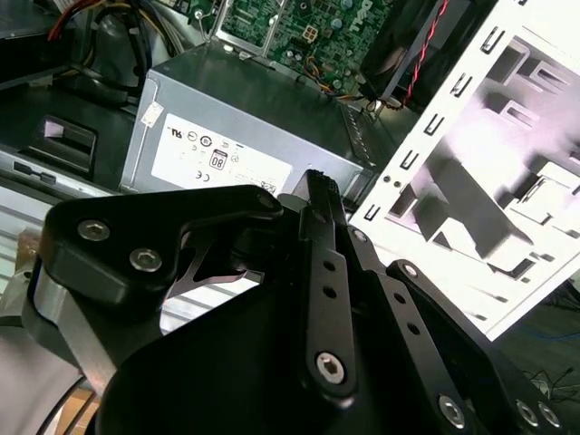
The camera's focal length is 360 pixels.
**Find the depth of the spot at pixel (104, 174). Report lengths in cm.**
24.1

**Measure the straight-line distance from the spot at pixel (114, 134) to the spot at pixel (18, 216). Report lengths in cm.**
22.8

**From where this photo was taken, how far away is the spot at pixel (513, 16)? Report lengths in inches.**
6.2

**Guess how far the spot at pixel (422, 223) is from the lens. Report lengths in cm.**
39.9

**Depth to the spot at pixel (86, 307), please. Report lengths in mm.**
71

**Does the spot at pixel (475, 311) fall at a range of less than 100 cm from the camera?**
yes

